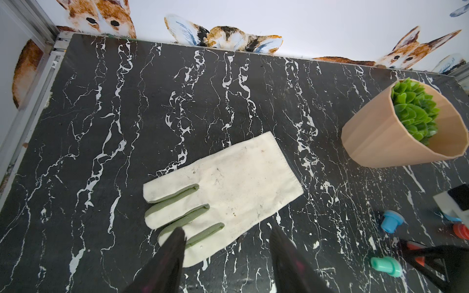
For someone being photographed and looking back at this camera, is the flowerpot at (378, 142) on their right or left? left
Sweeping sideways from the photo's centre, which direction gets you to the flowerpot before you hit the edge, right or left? right
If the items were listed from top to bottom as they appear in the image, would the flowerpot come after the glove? no
